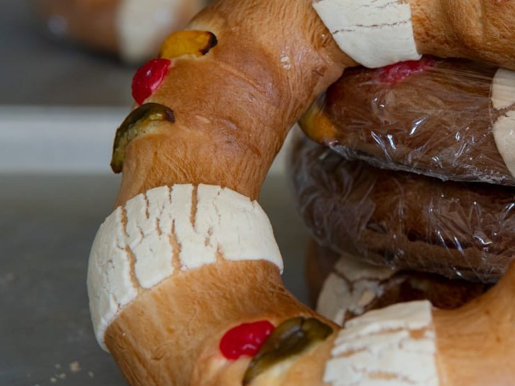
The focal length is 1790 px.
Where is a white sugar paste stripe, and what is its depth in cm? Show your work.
Pixel: (170, 242)
Endpoints: (86, 277), (260, 206)
Size in pixels = sqrt((260 - 86)**2 + (277 - 206)**2) = 188 px
True size ~ 6.9 cm
Distance = focal length * true size / size in pixels = 1790 * 6.9 / 188 = 65.7 cm
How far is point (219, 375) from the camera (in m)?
0.626
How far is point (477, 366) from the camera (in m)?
0.606
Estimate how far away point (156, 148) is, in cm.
68.1
